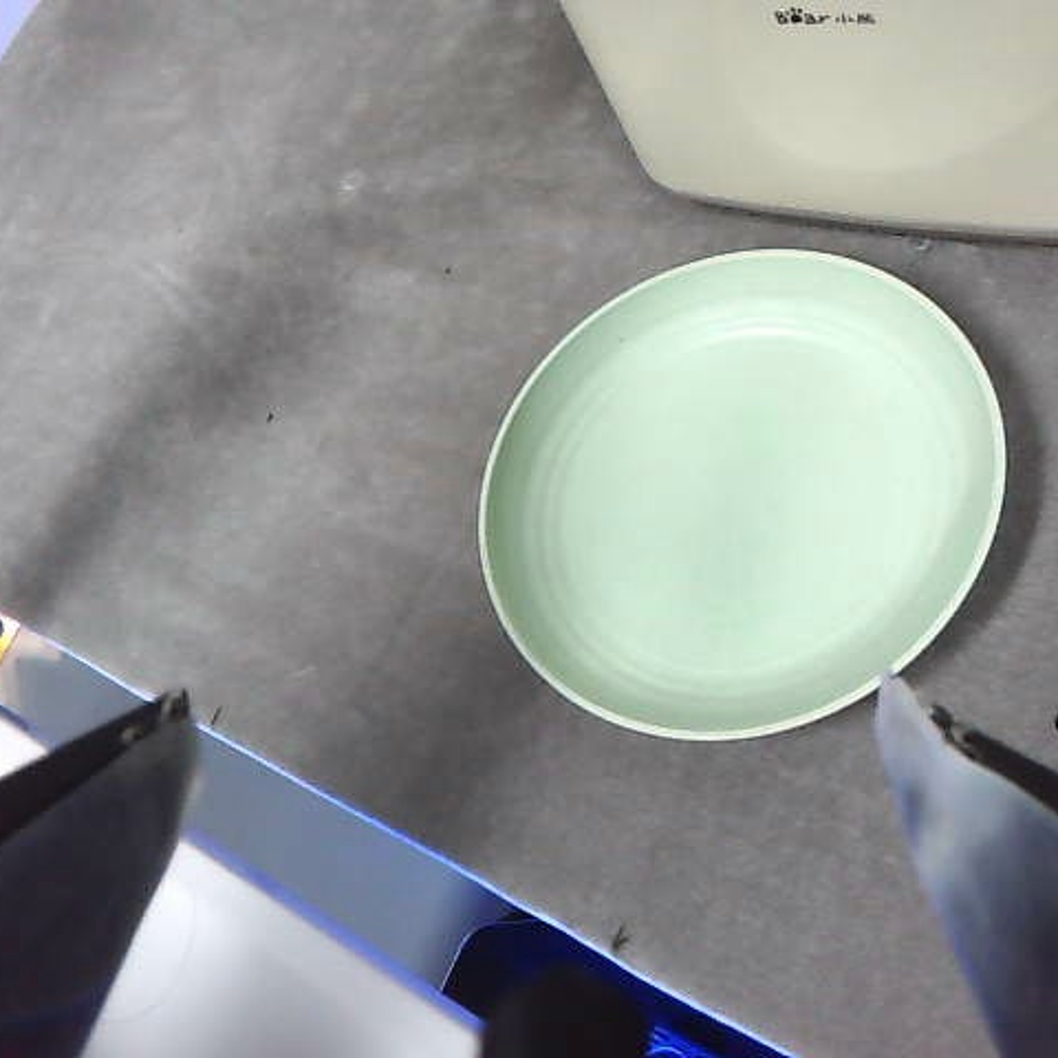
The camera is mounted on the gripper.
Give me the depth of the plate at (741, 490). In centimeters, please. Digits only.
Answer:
38.3
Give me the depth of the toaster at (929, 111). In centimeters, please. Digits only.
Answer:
32.3
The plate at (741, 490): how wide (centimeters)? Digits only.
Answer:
19.5
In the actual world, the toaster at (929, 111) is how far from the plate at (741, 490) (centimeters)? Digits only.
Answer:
14.3
